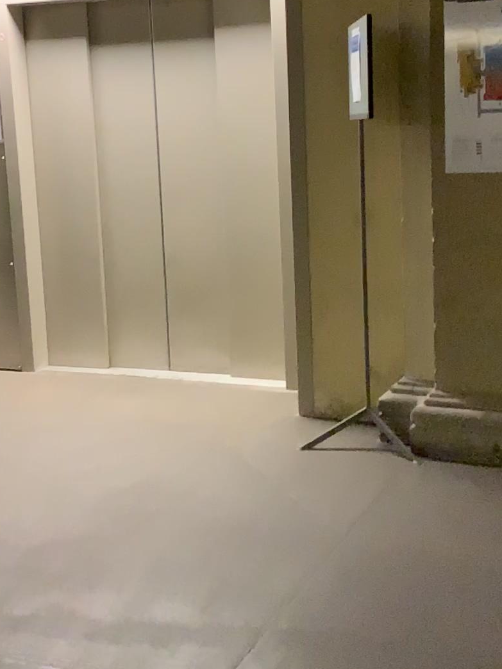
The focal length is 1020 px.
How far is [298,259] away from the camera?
4.79 metres

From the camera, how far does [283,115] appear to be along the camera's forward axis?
4675 millimetres

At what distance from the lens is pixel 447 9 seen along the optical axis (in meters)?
3.93

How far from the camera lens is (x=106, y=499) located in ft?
12.9

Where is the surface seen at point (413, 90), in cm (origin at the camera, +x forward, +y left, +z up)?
(415, -67, 101)

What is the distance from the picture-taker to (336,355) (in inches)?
188

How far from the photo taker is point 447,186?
161 inches

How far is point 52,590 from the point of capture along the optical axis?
321 cm

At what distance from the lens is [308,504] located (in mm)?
3807

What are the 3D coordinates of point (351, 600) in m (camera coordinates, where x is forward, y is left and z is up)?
(3.07, -0.30, -0.78)

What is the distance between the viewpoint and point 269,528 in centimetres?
361
